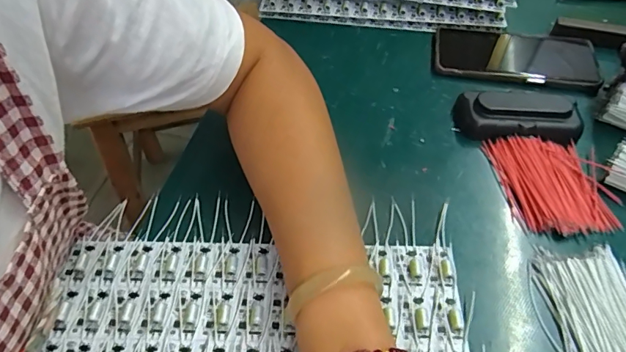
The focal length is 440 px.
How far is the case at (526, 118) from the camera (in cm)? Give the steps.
Edges: (451, 113), (582, 119)
Physical span ≈ 12.2 cm
Span in pixels = √((582 − 451)² + (119 − 113)²) = 131 px
Distance = focal length × physical span ÷ span in pixels = 440 × 12.2 ÷ 131 = 41.0 cm
